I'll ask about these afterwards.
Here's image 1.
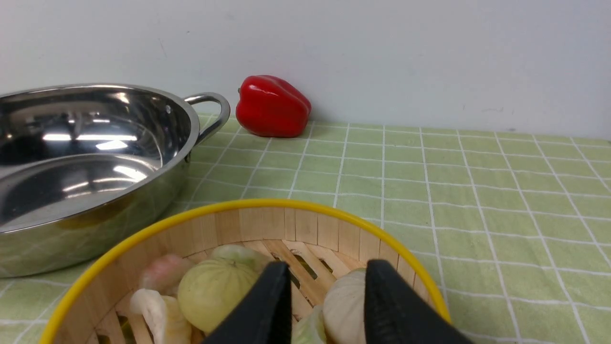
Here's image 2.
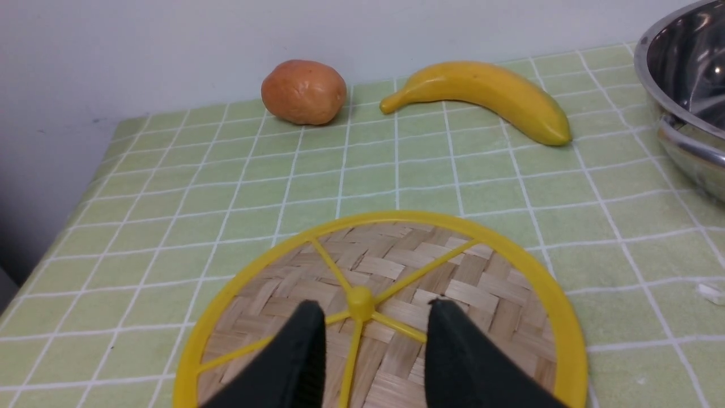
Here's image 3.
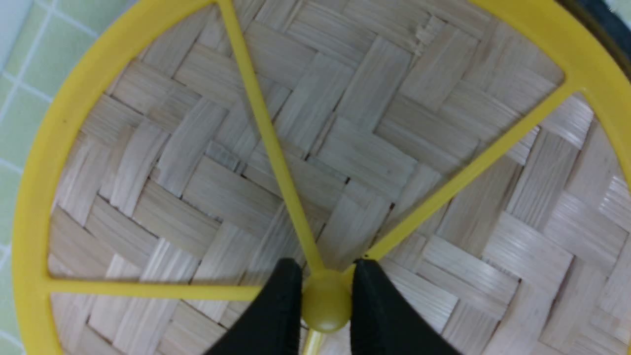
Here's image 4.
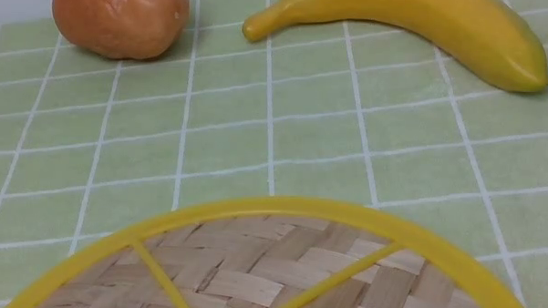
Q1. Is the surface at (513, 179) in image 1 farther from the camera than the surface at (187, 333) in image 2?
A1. Yes

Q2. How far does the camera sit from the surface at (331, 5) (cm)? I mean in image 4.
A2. 46.3 cm

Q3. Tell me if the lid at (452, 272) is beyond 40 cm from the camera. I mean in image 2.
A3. No

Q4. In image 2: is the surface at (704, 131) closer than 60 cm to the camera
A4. Yes

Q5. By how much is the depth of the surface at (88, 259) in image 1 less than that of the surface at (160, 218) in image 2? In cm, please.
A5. 8.6 cm

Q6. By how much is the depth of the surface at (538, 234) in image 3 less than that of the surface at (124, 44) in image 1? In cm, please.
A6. 38.3 cm

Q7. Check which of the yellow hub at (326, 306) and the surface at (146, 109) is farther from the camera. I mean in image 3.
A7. The surface at (146, 109)

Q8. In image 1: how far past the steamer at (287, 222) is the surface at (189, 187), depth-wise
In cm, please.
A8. 9.8 cm

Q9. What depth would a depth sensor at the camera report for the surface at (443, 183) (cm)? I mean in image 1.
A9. 42.0 cm

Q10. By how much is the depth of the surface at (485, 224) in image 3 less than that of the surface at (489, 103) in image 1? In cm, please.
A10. 35.9 cm

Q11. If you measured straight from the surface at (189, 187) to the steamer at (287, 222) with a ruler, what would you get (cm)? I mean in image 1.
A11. 14.3 cm

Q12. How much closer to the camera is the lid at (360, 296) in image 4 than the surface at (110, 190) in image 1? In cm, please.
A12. 11.8 cm

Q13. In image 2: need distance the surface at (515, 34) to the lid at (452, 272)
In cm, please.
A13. 29.2 cm

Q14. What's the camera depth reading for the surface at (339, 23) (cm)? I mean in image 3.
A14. 15.4 cm

